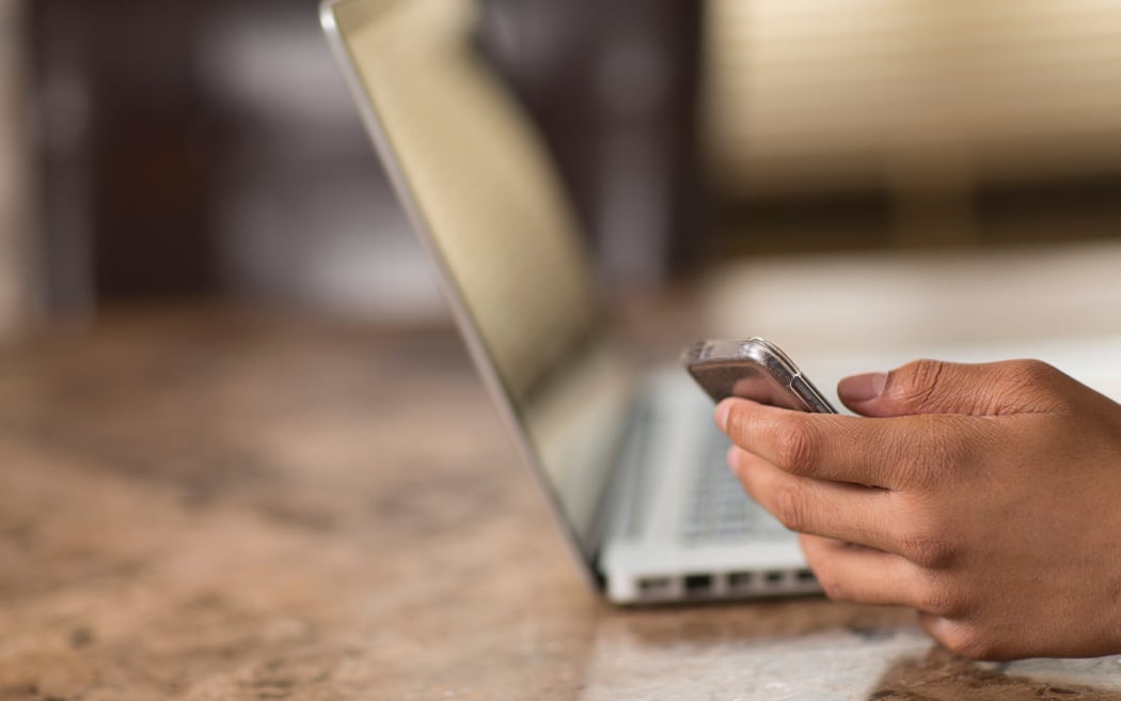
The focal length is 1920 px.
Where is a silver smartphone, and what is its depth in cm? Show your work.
Pixel: (753, 375)
Opposite edges: (682, 353), (836, 410)
Apparent size = √((836 - 682)² + (410 - 353)²) = 164 px
Real size ≈ 6.2 cm
Depth = focal length × real size / apparent size = 1920 × 6.2 / 164 = 72.6 cm
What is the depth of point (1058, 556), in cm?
70.4
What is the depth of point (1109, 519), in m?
0.700
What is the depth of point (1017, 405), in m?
0.717
